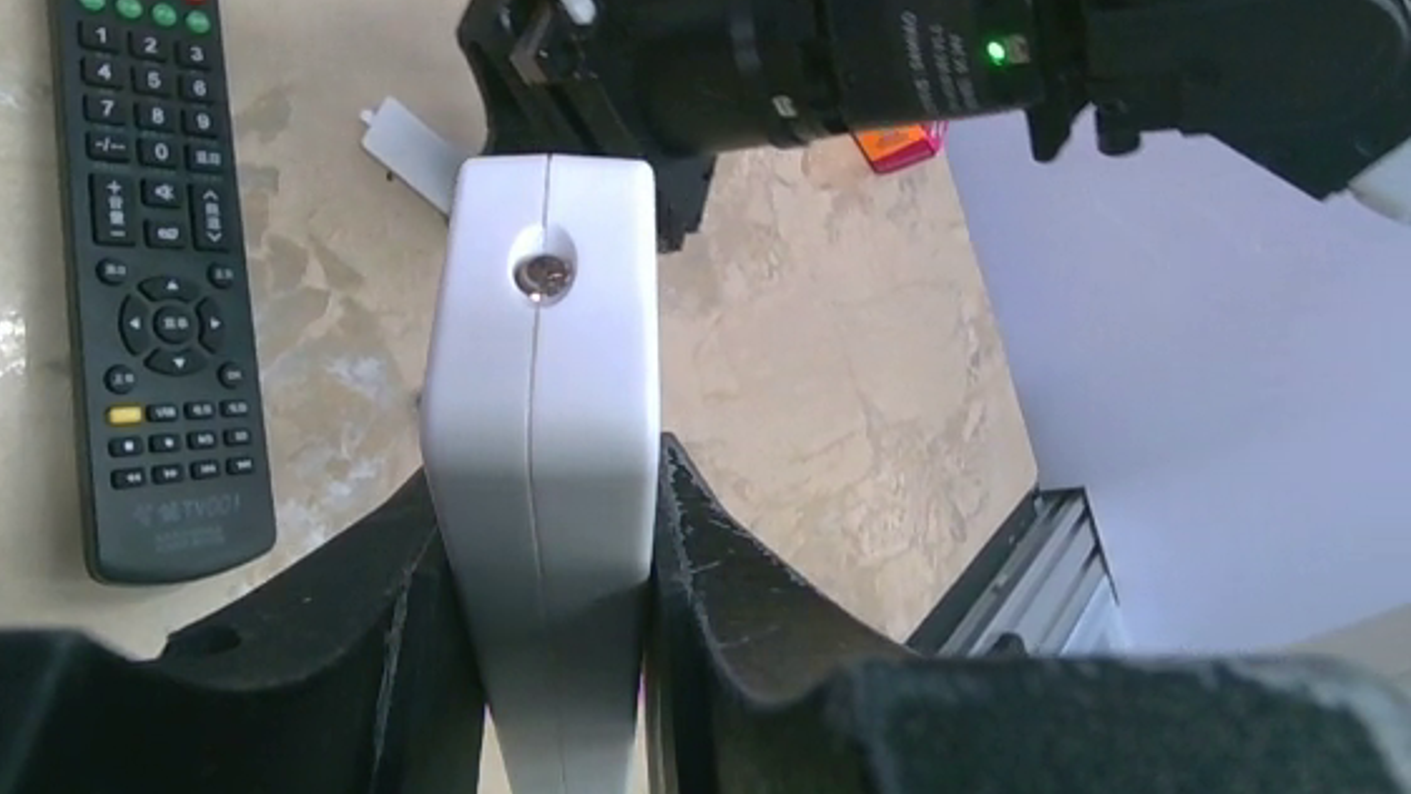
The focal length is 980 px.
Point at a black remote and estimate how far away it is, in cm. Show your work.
Location: (159, 287)
Opposite edges: (66, 249), (241, 237)
Size in the image = √((241 − 66)² + (249 − 237)²) = 175 px
Real size ≈ 4.5 cm
Depth = focal length × real size ÷ size in the image = 980 × 4.5 ÷ 175 = 25.2 cm
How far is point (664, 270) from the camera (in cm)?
45.1
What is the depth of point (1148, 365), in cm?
71.4
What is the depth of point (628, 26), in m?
0.26
